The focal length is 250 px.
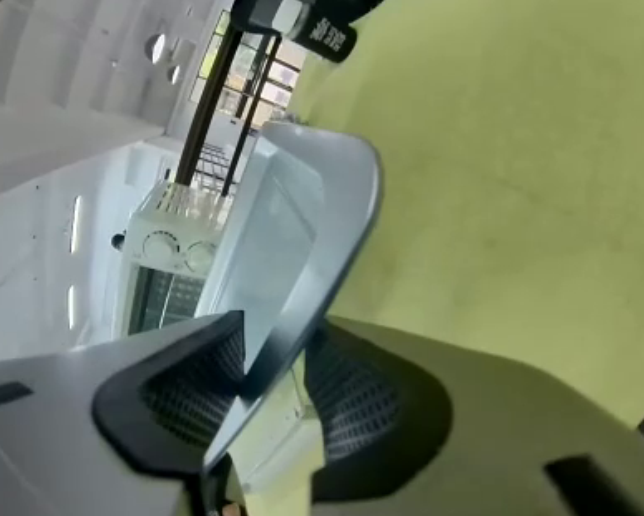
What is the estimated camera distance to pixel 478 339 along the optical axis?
187mm

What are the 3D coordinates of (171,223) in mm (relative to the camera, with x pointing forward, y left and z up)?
(322, 217, 43)

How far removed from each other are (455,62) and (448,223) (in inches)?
6.95

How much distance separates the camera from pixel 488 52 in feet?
0.582

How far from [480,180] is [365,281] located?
0.160m

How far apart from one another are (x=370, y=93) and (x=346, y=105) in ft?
0.211

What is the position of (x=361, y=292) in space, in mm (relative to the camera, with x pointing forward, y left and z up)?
(304, -45, -41)

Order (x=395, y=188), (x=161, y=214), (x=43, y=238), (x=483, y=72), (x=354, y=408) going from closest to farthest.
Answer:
1. (x=354, y=408)
2. (x=483, y=72)
3. (x=395, y=188)
4. (x=161, y=214)
5. (x=43, y=238)

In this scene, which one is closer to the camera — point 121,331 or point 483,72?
point 483,72

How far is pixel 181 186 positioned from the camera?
0.503m

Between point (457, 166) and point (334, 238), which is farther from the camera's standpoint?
point (457, 166)

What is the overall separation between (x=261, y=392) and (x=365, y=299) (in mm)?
199

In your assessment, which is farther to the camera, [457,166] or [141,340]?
[457,166]

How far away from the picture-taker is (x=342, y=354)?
89mm

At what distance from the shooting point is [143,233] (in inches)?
11.84

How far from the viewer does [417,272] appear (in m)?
0.244

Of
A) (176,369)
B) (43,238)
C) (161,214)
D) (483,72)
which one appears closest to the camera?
(176,369)

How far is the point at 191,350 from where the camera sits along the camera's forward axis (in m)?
0.076

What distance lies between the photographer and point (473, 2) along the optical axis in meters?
0.178

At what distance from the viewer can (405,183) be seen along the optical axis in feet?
0.877

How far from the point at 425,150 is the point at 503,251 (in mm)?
131

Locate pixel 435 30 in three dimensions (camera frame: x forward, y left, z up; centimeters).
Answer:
(22.9, -16.0, 26.9)

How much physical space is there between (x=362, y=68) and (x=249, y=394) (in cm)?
46.2
